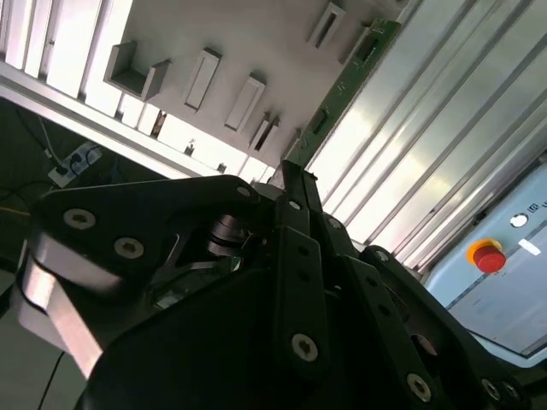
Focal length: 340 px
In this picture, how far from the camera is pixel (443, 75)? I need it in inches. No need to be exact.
13 in
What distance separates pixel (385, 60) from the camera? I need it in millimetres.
315 mm
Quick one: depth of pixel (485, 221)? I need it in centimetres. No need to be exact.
36 cm
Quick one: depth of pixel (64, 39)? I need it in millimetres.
317 mm
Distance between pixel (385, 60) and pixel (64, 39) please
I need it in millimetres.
303 mm
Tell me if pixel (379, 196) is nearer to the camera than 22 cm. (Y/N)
N
